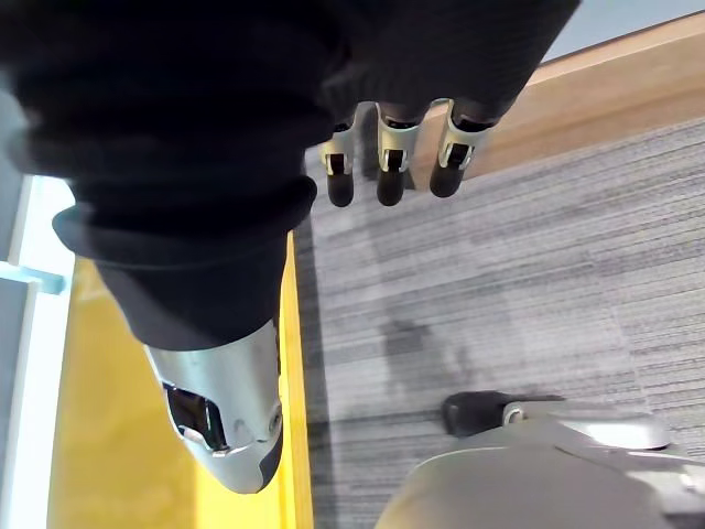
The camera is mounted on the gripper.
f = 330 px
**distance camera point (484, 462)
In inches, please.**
7 in

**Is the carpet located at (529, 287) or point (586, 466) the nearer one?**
point (586, 466)

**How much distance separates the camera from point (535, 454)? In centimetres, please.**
20 cm

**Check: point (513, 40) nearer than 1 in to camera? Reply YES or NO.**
NO

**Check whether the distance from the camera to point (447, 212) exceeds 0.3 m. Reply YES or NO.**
YES

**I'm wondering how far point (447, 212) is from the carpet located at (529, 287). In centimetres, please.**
20 cm

